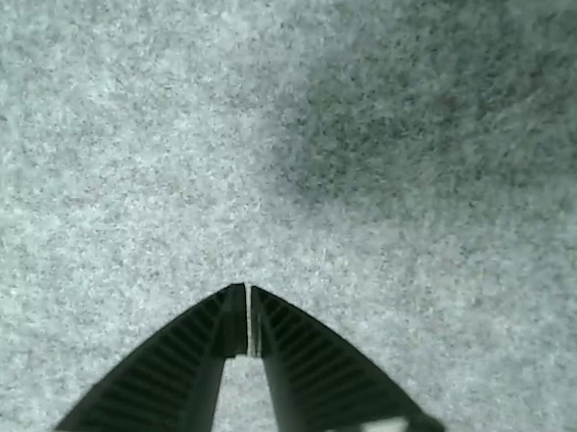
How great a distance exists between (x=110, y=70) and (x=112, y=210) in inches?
1.63

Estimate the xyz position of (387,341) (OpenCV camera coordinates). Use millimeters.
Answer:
(34, 43, 163)

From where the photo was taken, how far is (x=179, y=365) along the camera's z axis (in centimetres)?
9.8

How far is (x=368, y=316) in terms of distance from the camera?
0.16 meters

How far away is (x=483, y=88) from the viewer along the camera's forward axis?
0.430ft

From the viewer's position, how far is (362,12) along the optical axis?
4.69 inches

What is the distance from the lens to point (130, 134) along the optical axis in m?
0.13

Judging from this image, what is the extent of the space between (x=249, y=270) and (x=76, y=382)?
0.08 meters

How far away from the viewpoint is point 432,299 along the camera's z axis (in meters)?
0.16

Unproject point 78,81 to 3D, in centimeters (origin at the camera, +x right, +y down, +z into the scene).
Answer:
(-5.7, -3.6, 12.3)

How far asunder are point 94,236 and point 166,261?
2.4 cm

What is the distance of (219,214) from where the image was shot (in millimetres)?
141

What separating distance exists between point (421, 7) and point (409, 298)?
0.09m

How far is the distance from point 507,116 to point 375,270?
58mm

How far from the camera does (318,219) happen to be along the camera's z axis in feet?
0.47

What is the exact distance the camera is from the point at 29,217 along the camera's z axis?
0.14 meters

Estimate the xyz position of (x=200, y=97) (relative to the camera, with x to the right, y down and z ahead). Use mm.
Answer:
(-24, -32, 125)

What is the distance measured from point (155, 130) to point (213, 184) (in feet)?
0.07
